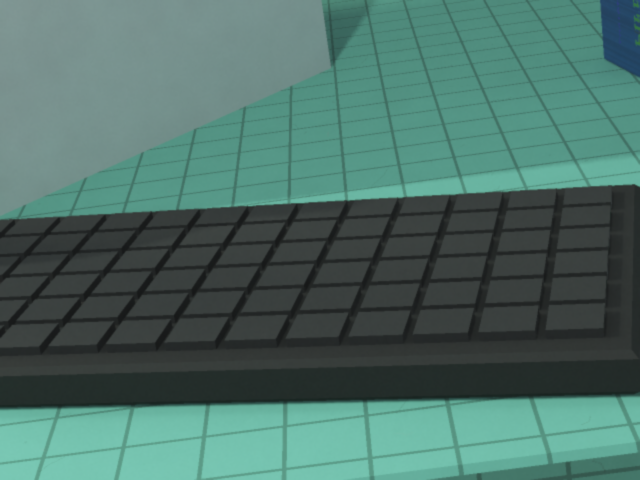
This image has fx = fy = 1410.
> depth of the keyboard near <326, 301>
435 millimeters.
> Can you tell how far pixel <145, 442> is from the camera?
404 millimeters.
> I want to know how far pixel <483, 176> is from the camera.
567 millimeters.
